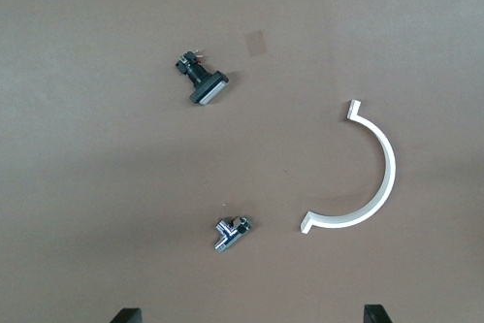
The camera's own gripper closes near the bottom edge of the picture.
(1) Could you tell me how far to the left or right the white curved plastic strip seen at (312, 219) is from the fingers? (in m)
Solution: right 0.057m
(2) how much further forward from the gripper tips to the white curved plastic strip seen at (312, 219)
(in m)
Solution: 0.356m
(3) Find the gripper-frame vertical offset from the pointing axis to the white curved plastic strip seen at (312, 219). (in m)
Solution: down 0.034m
